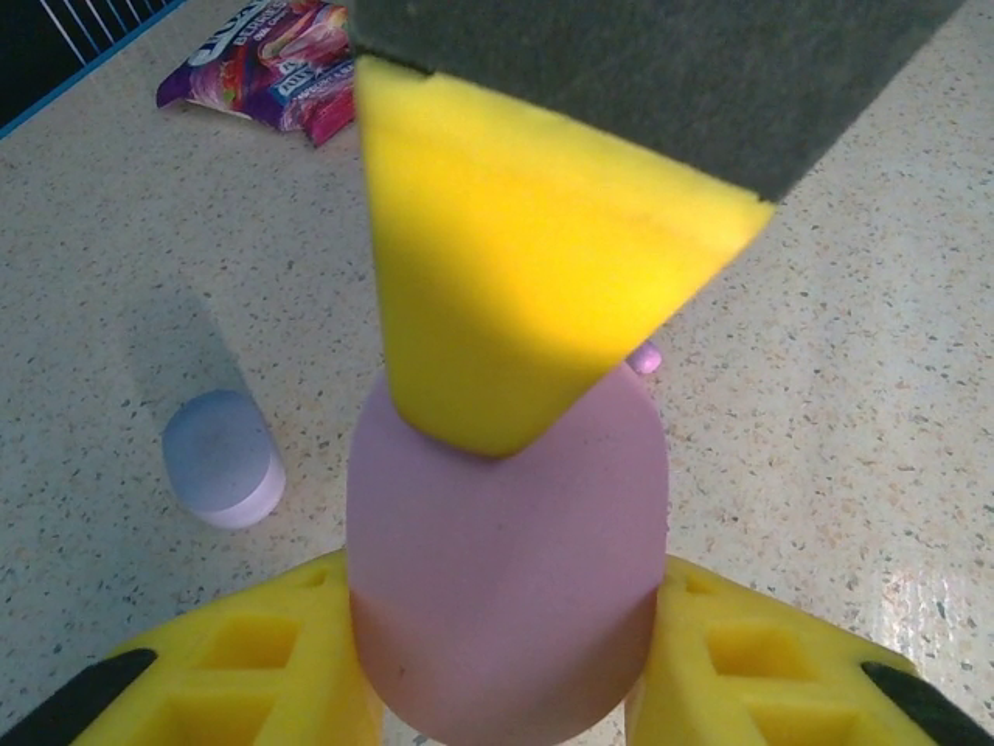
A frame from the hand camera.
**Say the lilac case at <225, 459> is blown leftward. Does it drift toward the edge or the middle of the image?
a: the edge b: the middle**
a

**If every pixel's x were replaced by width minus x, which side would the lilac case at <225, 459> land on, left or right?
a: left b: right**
b

